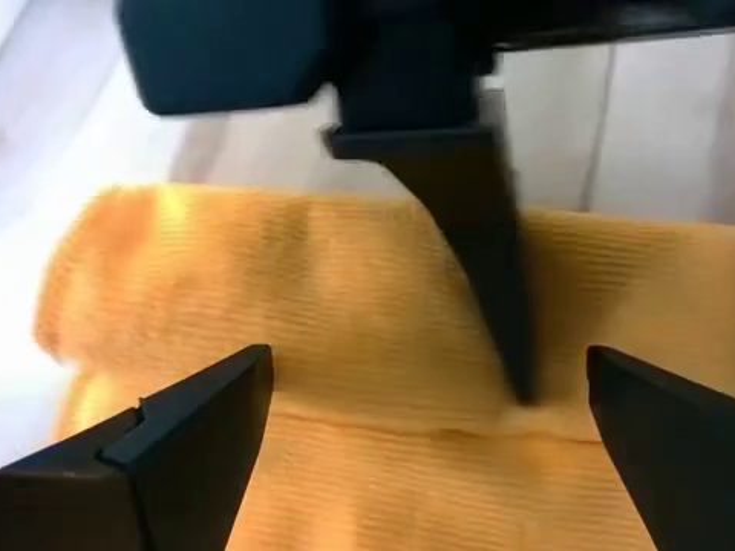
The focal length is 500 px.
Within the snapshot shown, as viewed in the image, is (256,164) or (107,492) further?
(256,164)

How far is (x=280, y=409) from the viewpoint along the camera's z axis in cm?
12.6

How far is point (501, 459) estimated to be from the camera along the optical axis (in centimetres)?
11.6

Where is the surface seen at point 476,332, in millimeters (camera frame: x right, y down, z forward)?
(26, 14, 118)

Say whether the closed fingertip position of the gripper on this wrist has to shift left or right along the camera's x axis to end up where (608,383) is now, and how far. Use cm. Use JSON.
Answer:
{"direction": "right", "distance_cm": 3.3}

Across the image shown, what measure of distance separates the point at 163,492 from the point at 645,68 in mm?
181

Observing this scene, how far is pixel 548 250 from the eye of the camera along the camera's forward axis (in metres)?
0.123

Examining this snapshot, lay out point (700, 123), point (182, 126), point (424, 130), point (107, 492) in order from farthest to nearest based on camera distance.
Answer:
1. point (182, 126)
2. point (700, 123)
3. point (424, 130)
4. point (107, 492)

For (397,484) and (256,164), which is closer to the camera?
(397,484)

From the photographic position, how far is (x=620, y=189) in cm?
14.6

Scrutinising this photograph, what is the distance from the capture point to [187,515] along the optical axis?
7.2 cm

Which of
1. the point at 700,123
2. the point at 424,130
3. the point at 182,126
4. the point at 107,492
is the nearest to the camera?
the point at 107,492

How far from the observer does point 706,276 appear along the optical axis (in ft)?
0.384

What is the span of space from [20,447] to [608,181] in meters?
0.190

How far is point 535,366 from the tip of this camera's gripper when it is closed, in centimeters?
2.3

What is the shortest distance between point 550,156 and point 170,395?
5.07 inches

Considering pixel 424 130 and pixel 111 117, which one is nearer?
pixel 424 130

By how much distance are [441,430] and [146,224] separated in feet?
0.316

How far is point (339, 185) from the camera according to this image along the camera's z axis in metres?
0.161

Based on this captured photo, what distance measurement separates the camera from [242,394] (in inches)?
3.53

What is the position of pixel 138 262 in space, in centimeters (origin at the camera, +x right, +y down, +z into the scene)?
(-6.1, -0.3, 13.5)

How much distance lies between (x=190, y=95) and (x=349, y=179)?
88 millimetres

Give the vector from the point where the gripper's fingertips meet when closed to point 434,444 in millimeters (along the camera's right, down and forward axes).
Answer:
(2, 21, 11)

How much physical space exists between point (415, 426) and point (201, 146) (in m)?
0.120

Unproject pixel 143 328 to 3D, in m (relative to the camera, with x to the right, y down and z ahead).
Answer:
(-0.057, 0.013, 0.128)

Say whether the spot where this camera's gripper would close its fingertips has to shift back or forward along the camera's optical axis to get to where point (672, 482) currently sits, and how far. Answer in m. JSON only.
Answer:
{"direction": "back", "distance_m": 0.032}

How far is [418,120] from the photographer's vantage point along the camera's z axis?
78 mm
